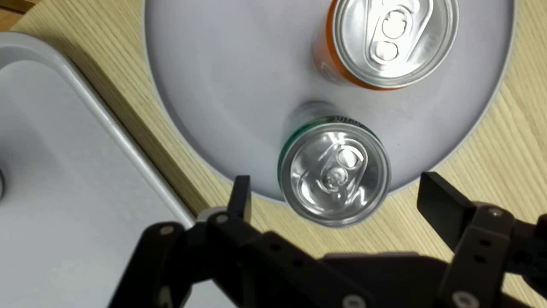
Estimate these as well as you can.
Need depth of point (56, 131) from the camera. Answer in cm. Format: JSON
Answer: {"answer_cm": 26.2}
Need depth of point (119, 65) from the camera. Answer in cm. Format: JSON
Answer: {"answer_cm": 25.2}
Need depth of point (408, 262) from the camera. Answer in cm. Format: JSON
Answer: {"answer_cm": 9.1}
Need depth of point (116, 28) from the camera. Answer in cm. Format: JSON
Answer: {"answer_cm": 24.6}
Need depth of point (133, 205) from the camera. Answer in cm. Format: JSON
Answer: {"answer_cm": 27.4}
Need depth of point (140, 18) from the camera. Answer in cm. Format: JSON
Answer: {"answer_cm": 24.4}
